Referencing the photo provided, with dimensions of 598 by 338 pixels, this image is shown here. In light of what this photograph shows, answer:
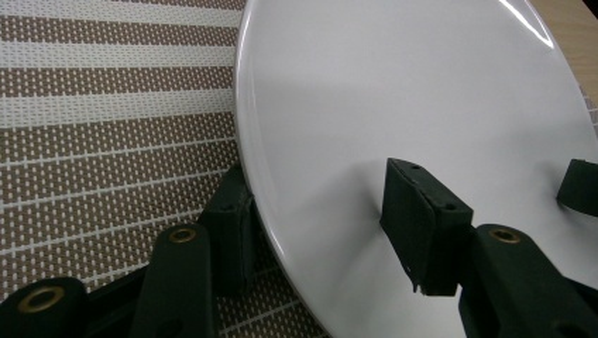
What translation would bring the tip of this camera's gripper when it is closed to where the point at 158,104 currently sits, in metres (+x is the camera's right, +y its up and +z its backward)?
(-0.062, 0.032, -0.001)

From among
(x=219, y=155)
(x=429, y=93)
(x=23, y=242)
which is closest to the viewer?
(x=23, y=242)

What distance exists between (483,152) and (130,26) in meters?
0.17

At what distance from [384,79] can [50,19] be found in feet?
0.43

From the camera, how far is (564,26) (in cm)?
32.1

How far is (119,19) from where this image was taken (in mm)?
122

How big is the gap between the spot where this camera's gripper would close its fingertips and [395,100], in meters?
0.05

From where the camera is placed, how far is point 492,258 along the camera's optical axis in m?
0.06

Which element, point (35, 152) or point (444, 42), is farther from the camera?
point (444, 42)

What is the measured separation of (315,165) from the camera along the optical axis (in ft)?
0.32

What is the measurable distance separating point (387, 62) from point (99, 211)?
0.12 meters

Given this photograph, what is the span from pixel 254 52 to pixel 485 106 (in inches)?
5.30

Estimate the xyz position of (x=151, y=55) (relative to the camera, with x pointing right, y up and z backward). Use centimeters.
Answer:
(-5.9, 4.5, -12.1)

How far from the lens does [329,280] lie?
0.290 feet

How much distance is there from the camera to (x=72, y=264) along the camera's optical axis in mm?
85

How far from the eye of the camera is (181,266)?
0.06m

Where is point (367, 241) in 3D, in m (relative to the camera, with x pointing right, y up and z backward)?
(0.021, -0.023, -0.096)

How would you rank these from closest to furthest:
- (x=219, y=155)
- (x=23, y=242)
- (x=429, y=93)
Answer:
(x=23, y=242), (x=219, y=155), (x=429, y=93)

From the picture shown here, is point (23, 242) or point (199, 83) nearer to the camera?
point (23, 242)

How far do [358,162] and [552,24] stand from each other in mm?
341

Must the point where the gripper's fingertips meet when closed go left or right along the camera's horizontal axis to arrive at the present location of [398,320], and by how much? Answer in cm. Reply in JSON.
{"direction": "right", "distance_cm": 2.0}

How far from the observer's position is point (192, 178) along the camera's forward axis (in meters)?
0.11

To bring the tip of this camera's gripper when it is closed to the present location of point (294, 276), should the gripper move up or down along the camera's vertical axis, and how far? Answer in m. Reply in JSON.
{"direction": "down", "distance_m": 0.023}

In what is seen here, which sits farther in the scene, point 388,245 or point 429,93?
point 429,93

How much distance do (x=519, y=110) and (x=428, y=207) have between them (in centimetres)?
14.1

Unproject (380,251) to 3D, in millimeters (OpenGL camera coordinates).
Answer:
(25, -26, -96)

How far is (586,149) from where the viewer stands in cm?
17.1
